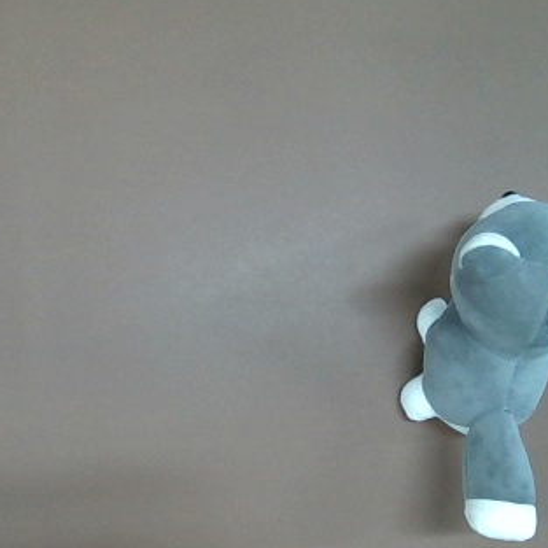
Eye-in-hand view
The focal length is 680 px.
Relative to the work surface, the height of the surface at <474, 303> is 11.9 cm.
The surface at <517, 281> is 14.8 cm above the work surface.
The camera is 62.1 cm above the work surface.
